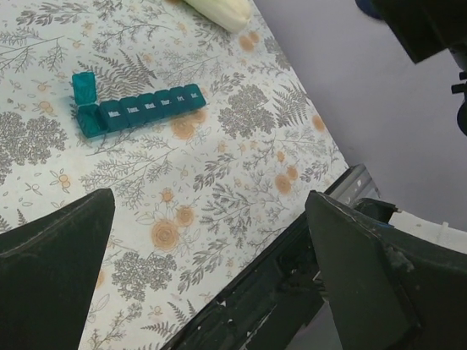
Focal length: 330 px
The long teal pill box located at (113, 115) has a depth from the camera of 42.9 centimeters.
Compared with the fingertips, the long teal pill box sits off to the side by 12.9 centimeters to the left.
